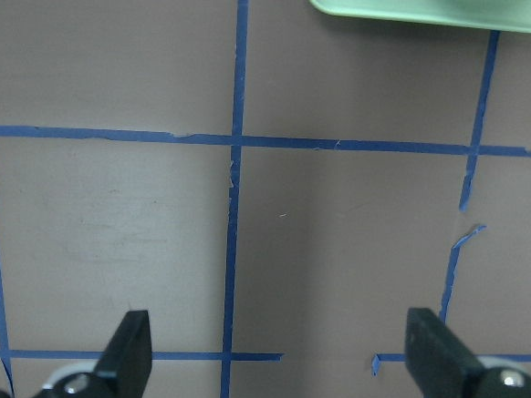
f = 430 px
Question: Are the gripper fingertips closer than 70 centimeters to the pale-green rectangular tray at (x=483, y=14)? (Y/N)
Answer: Y.

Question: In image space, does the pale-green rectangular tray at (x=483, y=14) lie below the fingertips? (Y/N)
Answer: N.

